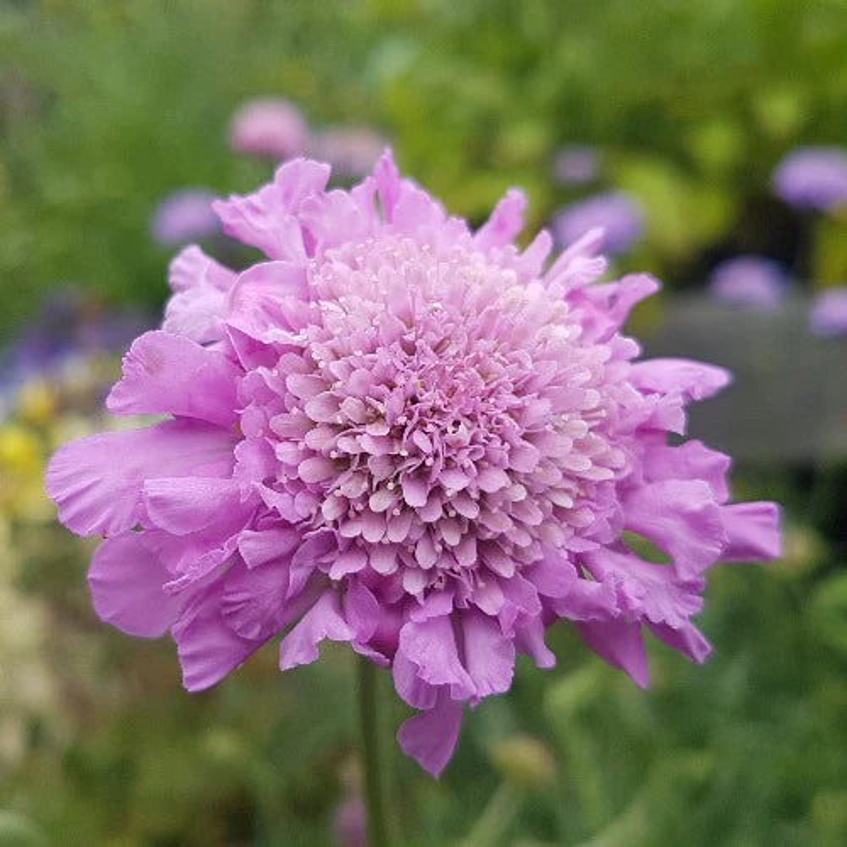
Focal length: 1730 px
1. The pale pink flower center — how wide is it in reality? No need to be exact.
3 cm
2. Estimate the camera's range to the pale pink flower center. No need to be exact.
13 cm
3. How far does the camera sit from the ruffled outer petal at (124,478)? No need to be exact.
13 cm
